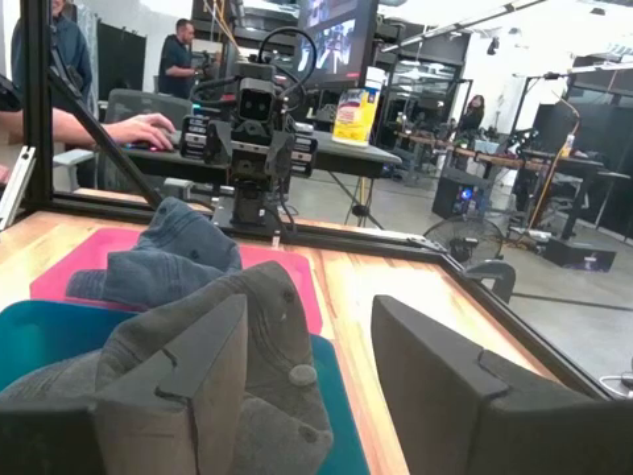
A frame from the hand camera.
Input: Looking at this photo, what's the depth of the spot at (534, 358) (mm)? Number only.
Output: 551
Input: Find which of the spot at (425, 288) and the spot at (219, 193) lies farther from the camera.
Output: spot at (219, 193)
Input: Is the spot at (572, 383) less than 200 millimeters from the camera?
Output: no
Input: Does the spot at (391, 301) appear deeper in the image than the spot at (414, 243)?
Output: no
Input: The spot at (377, 447) — depth (mm)? Number only.
Output: 355
Input: In the actual world, the spot at (534, 358) is how far from the spot at (391, 301) (mm)? Number only.
Output: 531
Input: Tell me how far it is between the spot at (377, 447) and the spot at (414, 243). (Unit: mm) Number only.
Output: 561
